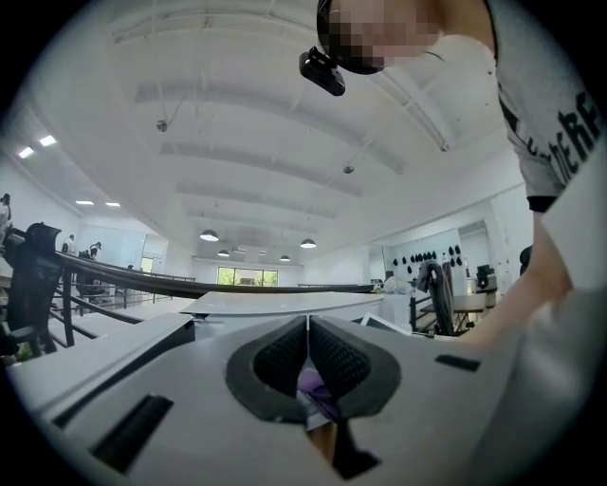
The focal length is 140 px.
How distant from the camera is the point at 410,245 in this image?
446.0 cm

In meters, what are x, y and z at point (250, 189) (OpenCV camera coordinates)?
(-1.757, -1.766, 4.294)

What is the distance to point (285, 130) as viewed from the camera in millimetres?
2423

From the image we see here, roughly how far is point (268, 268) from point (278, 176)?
4.17 m

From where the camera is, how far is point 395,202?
139.21 inches

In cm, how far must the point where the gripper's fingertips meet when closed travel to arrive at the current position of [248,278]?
667.4

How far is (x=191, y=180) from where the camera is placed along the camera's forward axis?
3.61 m

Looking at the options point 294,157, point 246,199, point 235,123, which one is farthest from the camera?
point 246,199

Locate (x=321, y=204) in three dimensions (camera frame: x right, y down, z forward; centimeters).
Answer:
(57.5, -143.9, 508.8)

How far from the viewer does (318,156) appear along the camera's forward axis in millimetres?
3078

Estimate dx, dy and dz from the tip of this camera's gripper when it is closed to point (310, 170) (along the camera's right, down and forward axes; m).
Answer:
(0.134, -2.018, 3.454)

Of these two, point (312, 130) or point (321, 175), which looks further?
point (321, 175)

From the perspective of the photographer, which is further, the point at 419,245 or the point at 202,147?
the point at 419,245

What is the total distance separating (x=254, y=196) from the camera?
454.5cm

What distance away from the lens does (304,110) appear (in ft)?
6.40

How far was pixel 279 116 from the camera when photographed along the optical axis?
2.10 meters

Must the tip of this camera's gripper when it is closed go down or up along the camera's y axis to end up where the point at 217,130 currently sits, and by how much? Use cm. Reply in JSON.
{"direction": "up", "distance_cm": 242.9}

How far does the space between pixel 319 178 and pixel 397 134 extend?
2277 mm

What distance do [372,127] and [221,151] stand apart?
3361 mm

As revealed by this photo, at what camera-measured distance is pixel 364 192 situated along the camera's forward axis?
14.258 feet

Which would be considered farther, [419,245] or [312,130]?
[419,245]

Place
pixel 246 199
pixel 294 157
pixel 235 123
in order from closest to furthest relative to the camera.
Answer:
1. pixel 235 123
2. pixel 294 157
3. pixel 246 199

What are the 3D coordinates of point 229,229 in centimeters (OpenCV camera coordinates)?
(-326.1, -63.8, 576.5)

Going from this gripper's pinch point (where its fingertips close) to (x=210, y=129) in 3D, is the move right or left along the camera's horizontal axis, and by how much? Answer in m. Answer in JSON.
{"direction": "left", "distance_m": 1.998}

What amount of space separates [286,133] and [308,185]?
1.78 m

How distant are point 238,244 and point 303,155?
16.359 feet

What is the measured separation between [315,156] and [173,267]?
248.51 inches
